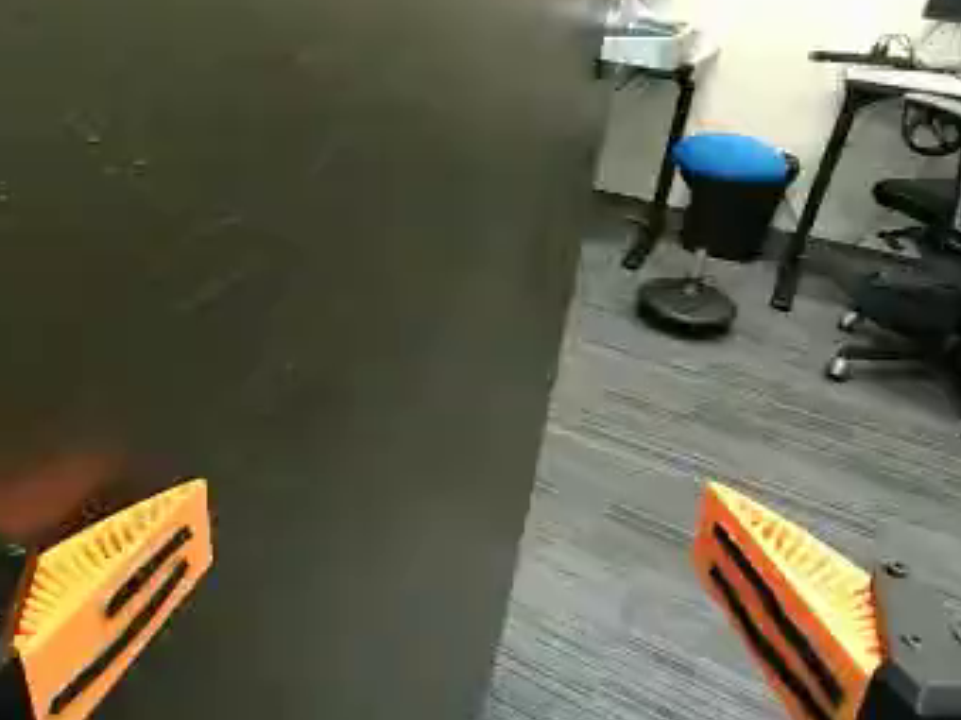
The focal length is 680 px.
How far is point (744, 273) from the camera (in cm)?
264.3
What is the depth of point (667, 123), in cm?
287.3
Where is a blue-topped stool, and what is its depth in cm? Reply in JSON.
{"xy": [735, 177], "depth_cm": 188.5}
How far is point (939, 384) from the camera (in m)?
2.047
